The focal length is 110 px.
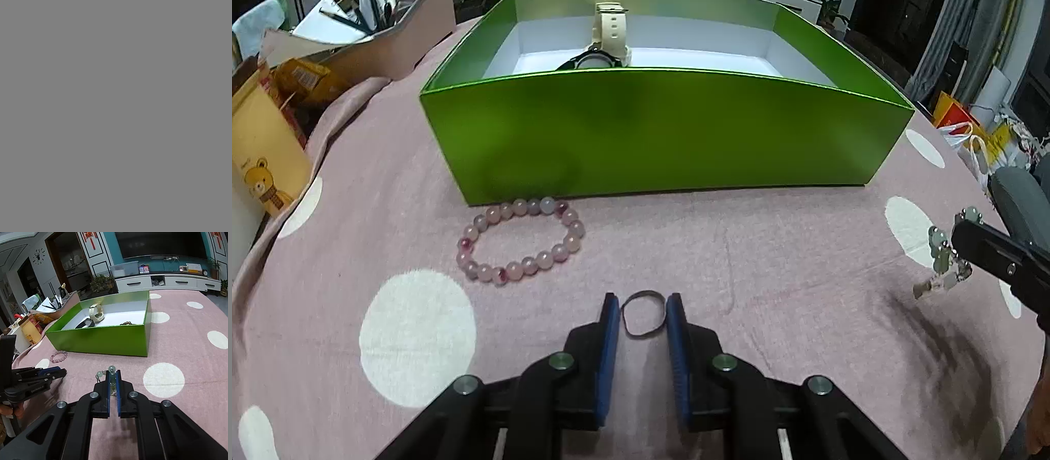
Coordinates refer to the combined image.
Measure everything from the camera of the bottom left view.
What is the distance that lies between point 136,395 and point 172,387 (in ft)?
0.366

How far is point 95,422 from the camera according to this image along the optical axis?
0.136 m

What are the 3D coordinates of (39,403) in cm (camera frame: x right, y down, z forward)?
(-17.3, 13.4, 17.9)

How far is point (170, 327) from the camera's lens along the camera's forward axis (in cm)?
25.1

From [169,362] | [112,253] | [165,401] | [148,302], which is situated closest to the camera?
[165,401]

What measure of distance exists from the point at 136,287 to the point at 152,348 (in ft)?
5.712

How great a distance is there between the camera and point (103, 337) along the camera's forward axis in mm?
205

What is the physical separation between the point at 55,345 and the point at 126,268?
175.4 cm

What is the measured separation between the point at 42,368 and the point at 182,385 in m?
0.282

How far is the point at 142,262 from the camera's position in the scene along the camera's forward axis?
58.60 inches

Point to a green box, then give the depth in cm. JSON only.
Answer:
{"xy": [101, 339], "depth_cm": 20.9}

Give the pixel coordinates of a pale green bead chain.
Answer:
(111, 369)

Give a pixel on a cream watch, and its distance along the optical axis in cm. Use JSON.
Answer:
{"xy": [96, 315], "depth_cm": 36.4}

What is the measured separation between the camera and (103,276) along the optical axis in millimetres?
1711

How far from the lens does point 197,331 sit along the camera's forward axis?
212 mm

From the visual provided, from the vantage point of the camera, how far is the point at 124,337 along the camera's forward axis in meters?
0.187

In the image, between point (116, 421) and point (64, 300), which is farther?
point (64, 300)

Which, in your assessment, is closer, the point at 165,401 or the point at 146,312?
the point at 165,401

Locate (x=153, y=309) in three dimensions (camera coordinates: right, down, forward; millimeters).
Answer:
(140, -129, 344)

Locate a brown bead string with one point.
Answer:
(127,323)

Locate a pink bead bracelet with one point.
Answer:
(58, 356)

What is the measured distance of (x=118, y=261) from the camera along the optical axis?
5.187ft
